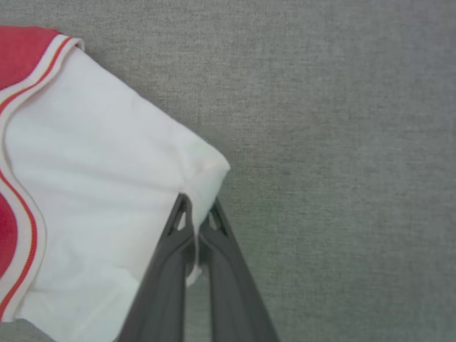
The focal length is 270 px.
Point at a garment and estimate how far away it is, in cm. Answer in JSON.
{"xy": [19, 169], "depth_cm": 13.9}
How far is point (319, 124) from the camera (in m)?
0.135
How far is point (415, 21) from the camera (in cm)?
13.6
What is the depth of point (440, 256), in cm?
12.6
